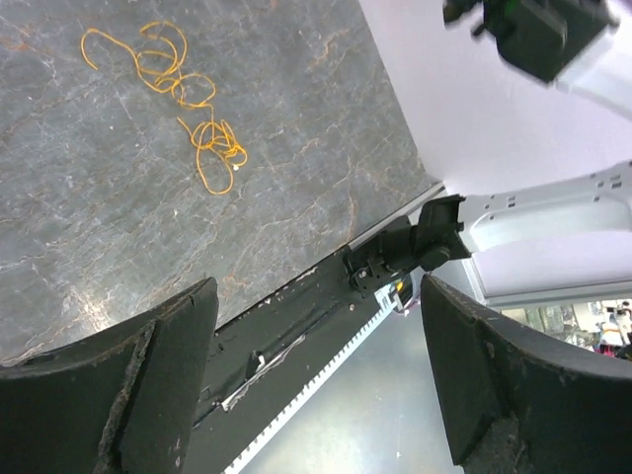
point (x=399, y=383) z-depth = 580 millimetres
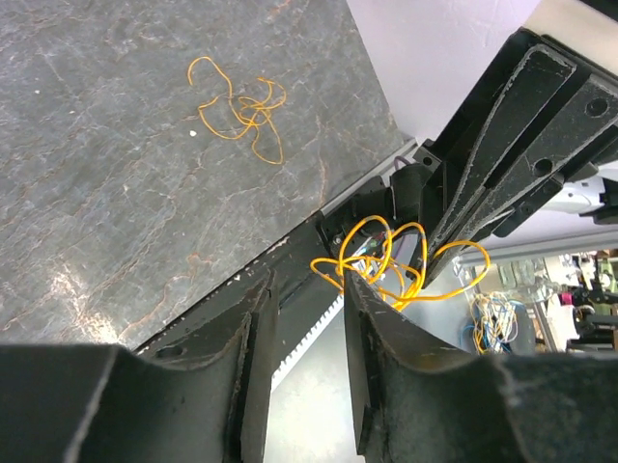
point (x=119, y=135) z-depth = 338 millimetres
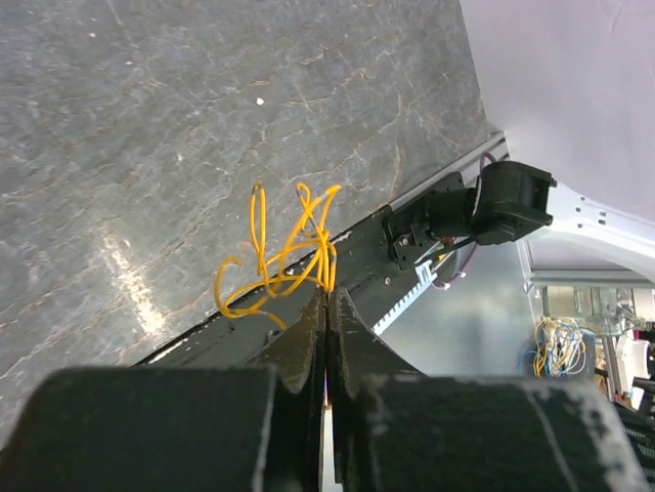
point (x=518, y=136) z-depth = 714 millimetres
